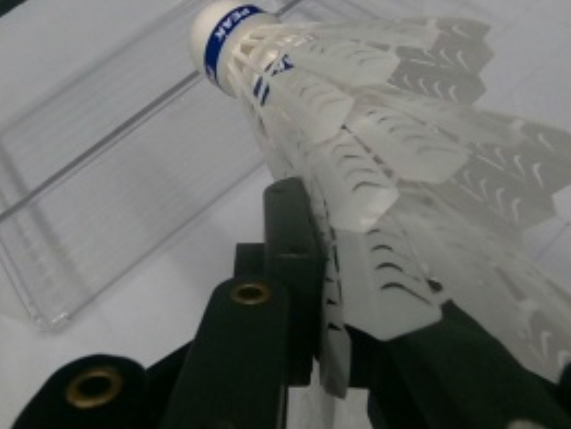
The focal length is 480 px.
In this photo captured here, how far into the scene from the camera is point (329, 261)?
3.32 inches

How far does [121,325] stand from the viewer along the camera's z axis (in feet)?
0.706

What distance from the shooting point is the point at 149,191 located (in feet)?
0.816

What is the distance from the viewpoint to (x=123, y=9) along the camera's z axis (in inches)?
13.21

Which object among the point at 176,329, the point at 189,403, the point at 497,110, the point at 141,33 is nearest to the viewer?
the point at 189,403

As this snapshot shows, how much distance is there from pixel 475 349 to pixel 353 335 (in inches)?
0.70

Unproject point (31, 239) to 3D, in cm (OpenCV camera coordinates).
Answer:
(-13.5, 1.3, 24.8)

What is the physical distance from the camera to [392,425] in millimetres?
66

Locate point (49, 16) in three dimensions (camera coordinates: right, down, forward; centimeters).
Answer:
(-17.8, -14.9, 34.8)

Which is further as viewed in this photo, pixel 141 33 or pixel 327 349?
pixel 141 33

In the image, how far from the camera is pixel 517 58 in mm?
250

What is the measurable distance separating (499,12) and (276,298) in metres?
0.264

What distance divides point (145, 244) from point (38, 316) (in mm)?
61

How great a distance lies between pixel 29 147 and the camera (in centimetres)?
28.3

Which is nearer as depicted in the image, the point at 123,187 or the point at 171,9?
the point at 123,187

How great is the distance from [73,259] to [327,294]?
193mm

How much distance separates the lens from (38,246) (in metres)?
0.245
